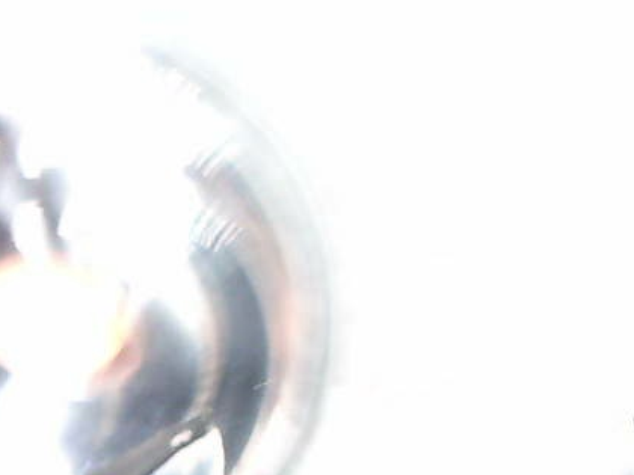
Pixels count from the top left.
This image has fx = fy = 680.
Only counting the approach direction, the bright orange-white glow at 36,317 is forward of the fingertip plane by 0.186 meters.
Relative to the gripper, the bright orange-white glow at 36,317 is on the left.
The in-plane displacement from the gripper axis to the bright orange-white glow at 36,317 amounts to 0.181 meters to the left and 0.054 meters down.
